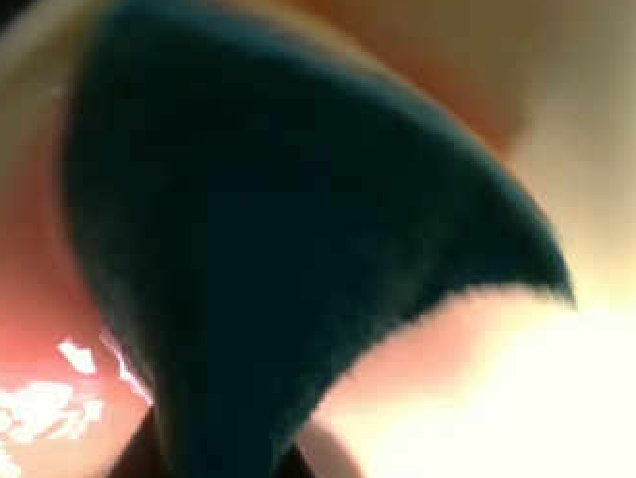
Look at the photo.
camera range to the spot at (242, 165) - 7 centimeters
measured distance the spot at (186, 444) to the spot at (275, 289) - 2 centimeters
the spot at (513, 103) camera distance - 9 centimeters
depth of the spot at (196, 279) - 7 centimeters
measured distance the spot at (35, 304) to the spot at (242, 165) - 4 centimeters
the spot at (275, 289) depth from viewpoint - 8 centimeters
